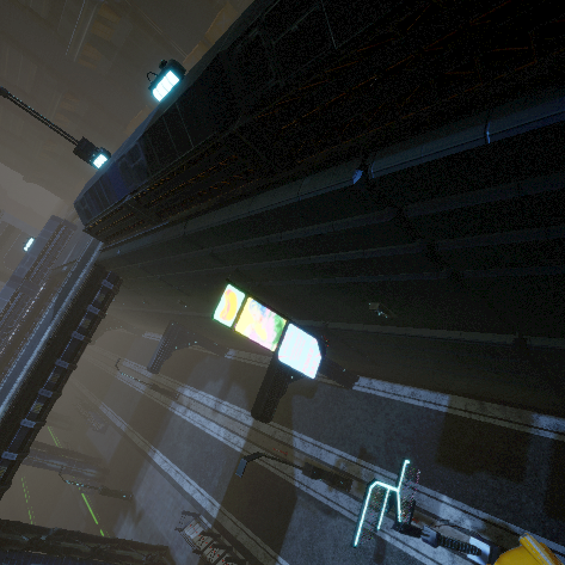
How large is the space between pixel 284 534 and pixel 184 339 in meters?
13.2

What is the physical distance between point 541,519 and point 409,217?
447 inches

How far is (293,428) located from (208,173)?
15607 mm

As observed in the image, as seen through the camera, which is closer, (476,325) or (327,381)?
(476,325)

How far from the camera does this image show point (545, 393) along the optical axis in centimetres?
1089

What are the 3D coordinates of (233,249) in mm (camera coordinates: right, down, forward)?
(-1273, -860, 9712)

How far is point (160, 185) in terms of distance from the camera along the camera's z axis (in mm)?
9446

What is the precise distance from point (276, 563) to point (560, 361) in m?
14.9

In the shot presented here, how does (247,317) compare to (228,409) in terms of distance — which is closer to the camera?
(247,317)

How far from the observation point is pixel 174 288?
16.5 meters

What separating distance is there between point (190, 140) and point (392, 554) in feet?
49.9

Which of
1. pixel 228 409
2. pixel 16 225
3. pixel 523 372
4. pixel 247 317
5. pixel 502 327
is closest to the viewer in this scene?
pixel 502 327

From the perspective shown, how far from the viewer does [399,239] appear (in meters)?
6.51

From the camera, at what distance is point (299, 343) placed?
522 inches

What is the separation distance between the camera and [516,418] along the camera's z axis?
1340cm

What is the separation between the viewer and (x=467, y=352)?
10.4m

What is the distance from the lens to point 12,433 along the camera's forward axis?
52.1 feet

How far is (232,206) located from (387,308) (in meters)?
4.80

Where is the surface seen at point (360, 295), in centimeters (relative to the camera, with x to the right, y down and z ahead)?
(186, 31, 938)

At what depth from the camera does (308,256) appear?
8.42m

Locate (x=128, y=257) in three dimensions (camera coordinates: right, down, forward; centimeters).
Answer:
(-599, -98, 1451)

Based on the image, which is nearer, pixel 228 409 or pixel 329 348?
pixel 329 348

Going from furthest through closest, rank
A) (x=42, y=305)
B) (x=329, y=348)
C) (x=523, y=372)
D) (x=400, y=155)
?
(x=42, y=305), (x=329, y=348), (x=523, y=372), (x=400, y=155)
